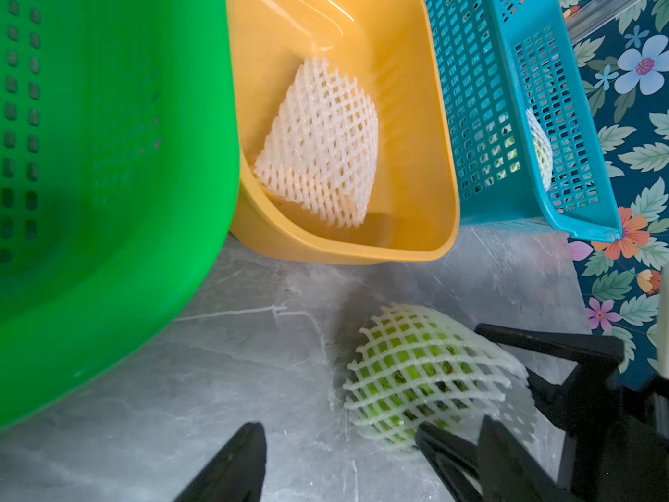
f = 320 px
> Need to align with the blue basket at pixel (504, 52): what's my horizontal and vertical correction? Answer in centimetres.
That's 10.1 cm right and 10.8 cm up.
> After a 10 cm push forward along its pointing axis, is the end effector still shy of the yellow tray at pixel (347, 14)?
Yep.
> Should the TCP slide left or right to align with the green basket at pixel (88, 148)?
My answer: left.
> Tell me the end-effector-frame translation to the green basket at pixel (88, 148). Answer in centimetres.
It's 13.1 cm left, 6.3 cm up and 8.8 cm forward.
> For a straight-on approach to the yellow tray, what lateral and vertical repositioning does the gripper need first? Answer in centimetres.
That's 2.8 cm left and 13.9 cm up.
